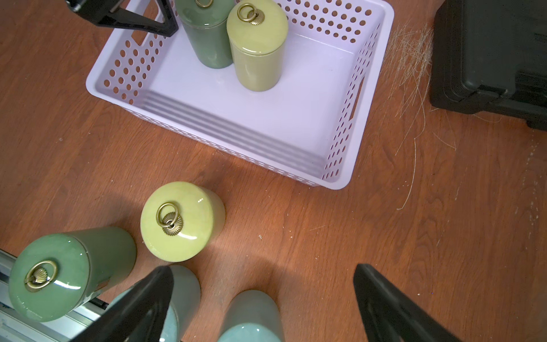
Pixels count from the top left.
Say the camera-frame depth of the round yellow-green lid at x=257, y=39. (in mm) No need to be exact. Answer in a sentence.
Its depth is about 239 millimeters.

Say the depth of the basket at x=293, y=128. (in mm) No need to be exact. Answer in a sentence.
Its depth is about 311 millimeters.

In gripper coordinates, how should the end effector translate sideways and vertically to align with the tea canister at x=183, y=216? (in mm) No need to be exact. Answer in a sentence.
Move the gripper 85 millimeters left and 41 millimeters down.

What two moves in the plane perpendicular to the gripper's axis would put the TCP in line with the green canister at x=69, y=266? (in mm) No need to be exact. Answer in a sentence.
Shift 194 millimeters left and 78 millimeters down.

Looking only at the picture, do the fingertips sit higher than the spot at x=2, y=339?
Yes.

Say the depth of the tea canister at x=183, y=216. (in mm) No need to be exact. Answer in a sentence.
Its depth is about 197 millimeters.

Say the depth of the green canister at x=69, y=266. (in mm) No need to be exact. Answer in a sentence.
Its depth is about 189 millimeters.

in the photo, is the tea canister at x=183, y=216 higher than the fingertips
Yes.

